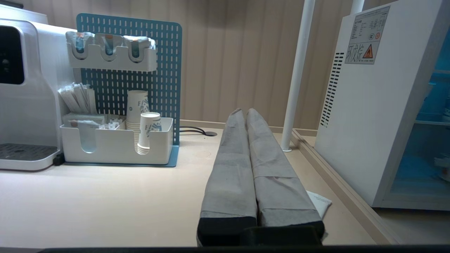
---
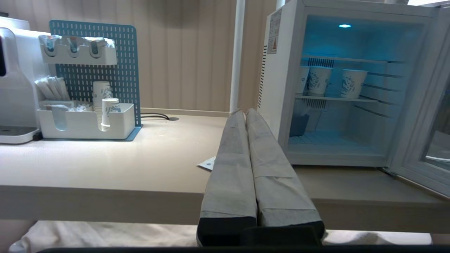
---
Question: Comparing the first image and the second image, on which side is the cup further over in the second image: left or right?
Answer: Right

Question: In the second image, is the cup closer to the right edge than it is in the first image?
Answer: Yes

